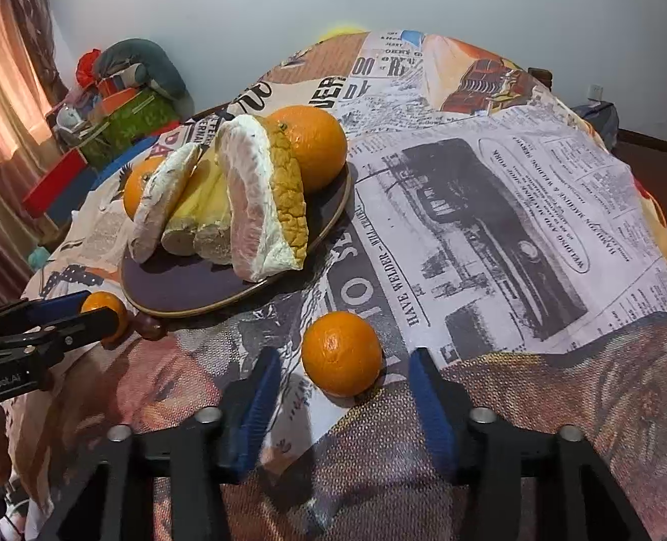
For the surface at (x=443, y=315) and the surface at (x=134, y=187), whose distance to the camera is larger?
The surface at (x=134, y=187).
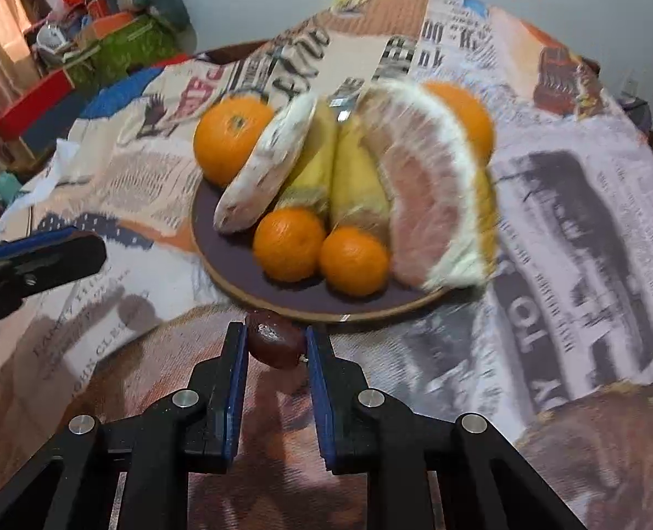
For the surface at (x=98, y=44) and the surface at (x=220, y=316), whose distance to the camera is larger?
The surface at (x=98, y=44).
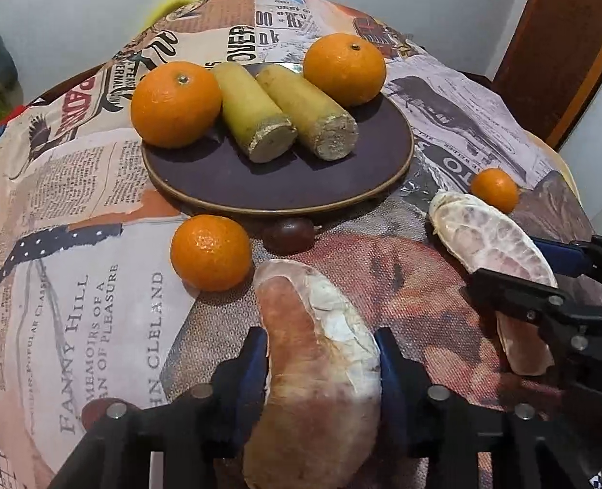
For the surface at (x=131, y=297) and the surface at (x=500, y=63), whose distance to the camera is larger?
The surface at (x=500, y=63).
